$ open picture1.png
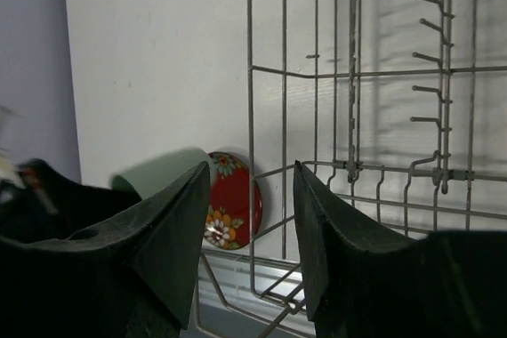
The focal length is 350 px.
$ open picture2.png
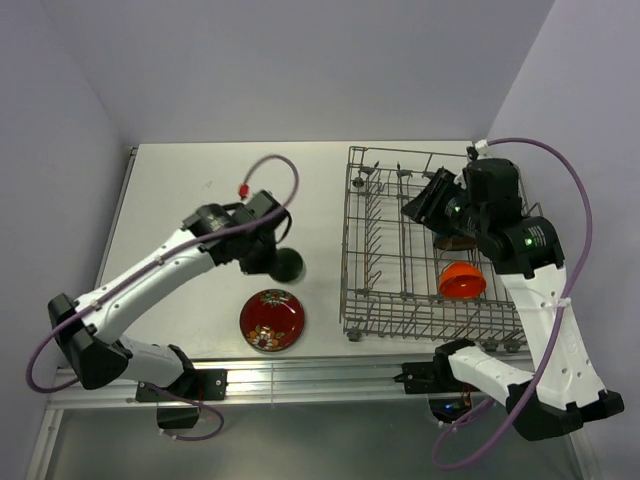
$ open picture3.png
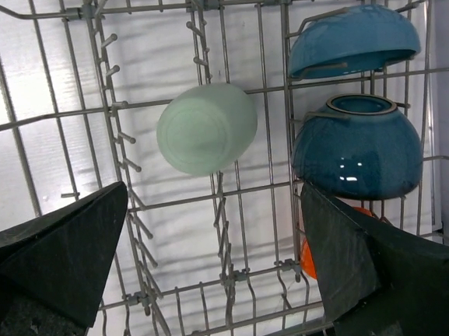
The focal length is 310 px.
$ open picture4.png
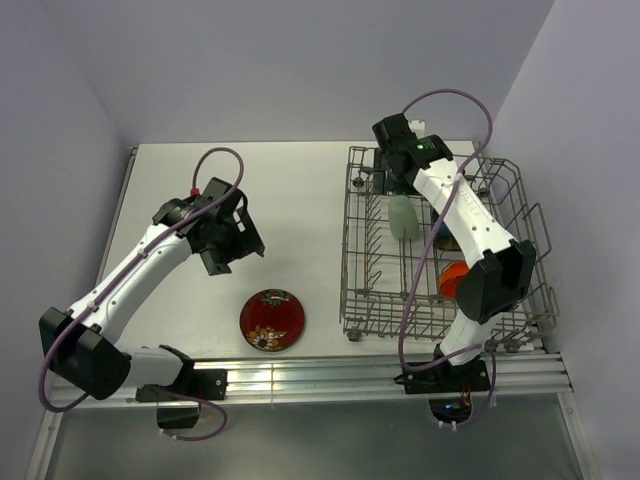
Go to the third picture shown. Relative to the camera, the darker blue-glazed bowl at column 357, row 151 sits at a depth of 0.26m.
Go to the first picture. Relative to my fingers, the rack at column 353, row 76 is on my right.
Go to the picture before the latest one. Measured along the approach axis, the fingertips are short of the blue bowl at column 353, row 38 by 0.15m.
